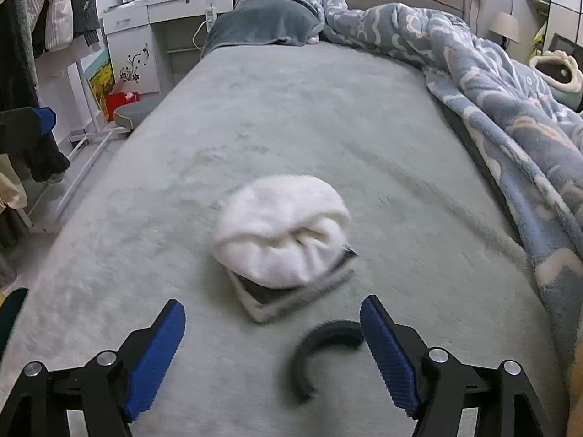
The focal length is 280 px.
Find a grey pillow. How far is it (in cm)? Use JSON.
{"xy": [264, 22], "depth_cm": 79.2}
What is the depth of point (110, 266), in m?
0.180
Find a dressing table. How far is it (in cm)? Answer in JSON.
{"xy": [177, 3], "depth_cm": 109.8}
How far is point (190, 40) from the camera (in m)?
1.443
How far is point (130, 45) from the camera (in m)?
1.228
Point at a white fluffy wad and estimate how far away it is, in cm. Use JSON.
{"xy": [280, 230], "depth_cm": 13.5}
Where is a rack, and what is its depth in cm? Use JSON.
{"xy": [84, 93], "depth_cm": 104.8}
